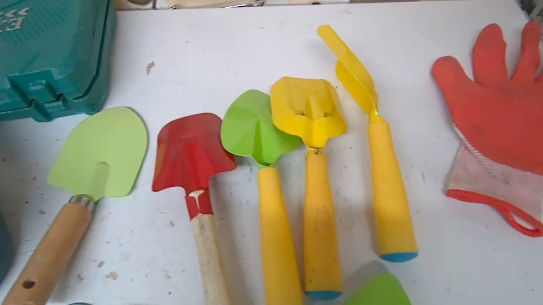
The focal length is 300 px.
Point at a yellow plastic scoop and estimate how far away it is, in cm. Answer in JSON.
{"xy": [396, 239], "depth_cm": 20.9}
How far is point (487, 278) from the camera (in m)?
0.215
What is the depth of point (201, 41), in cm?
37.1
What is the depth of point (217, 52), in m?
0.358
